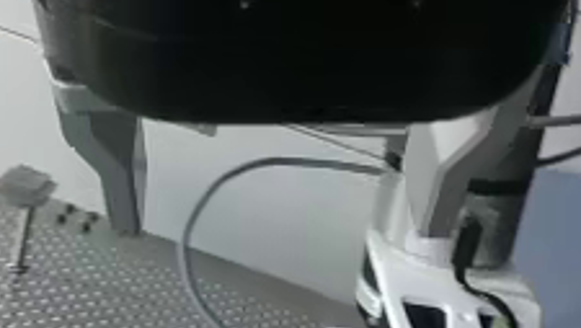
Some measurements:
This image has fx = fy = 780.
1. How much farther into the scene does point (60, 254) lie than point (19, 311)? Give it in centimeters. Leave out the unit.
10.6
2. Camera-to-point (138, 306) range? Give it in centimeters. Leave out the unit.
76.4
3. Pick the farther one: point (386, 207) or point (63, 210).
point (63, 210)
